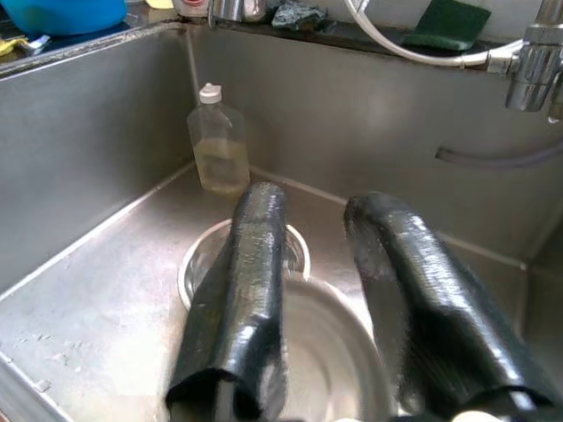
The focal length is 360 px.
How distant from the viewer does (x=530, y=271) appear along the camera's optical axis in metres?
0.404

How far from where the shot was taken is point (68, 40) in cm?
41.7

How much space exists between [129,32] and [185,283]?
12.97 inches

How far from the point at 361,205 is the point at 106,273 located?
450 mm

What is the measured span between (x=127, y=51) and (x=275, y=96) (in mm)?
199

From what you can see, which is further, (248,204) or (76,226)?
(76,226)

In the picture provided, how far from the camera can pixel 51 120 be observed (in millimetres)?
400

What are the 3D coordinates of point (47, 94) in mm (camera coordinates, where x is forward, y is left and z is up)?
(388, 258, 129)

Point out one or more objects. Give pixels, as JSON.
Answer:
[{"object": "bowl", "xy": [318, 361]}]

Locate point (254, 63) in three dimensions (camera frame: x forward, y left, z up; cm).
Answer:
(48.7, 3.7, 20.5)

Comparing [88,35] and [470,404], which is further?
[88,35]

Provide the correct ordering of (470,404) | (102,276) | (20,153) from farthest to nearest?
(102,276), (20,153), (470,404)

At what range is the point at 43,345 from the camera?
0.387 meters

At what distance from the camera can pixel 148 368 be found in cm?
36.7

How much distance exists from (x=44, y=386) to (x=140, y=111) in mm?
345

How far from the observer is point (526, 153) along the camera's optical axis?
0.363m

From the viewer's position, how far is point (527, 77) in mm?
228

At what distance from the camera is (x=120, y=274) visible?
1.493 feet
